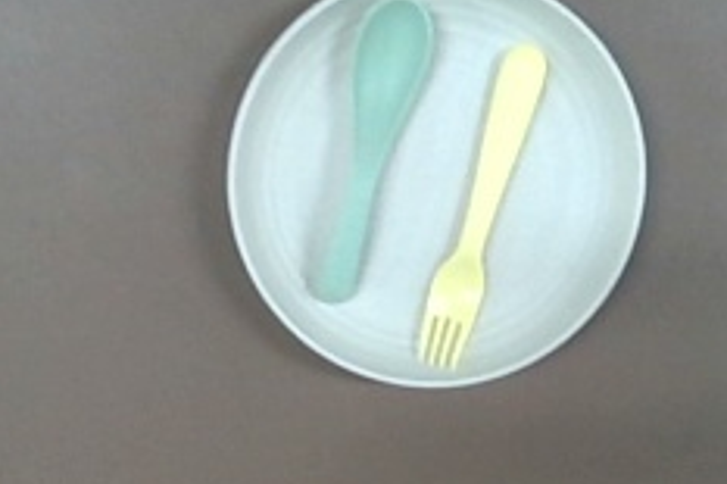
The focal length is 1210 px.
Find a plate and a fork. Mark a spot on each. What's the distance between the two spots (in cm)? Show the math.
Plate: pixel (569, 220), depth ≈ 59.7 cm
Fork: pixel (457, 288), depth ≈ 59.7 cm
Difference in the image plane ≈ 6.5 cm
Depth difference = 59.7 - 59.7 = 0.0 cm
Total distance = sqrt(difference in the image plane^2 + depth difference^2) = sqrt(6.5^2 + 0.0^2) = 6.5 cm
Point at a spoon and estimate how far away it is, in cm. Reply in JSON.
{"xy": [394, 45], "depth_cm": 56.7}
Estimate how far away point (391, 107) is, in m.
0.575
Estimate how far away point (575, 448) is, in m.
0.626
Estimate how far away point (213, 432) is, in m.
0.615
